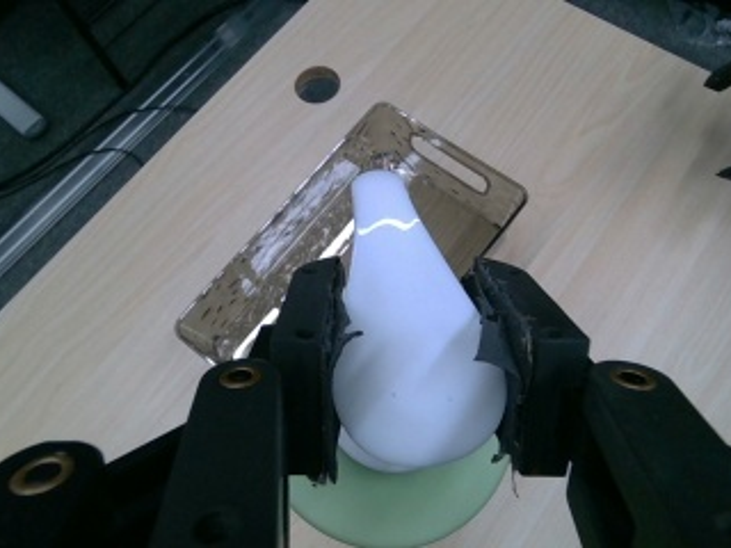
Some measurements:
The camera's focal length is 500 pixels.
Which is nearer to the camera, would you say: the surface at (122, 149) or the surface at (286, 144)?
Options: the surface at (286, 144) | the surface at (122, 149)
the surface at (286, 144)
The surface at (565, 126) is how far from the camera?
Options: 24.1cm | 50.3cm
50.3cm
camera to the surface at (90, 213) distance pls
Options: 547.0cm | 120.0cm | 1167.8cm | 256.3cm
120.0cm
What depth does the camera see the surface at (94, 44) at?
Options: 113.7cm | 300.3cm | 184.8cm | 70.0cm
113.7cm
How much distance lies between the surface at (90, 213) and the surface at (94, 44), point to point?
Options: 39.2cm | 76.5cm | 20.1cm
39.2cm
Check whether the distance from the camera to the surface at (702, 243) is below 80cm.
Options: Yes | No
Yes
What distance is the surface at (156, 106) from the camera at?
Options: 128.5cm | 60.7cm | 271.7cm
128.5cm
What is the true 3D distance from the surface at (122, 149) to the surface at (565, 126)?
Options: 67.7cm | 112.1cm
112.1cm
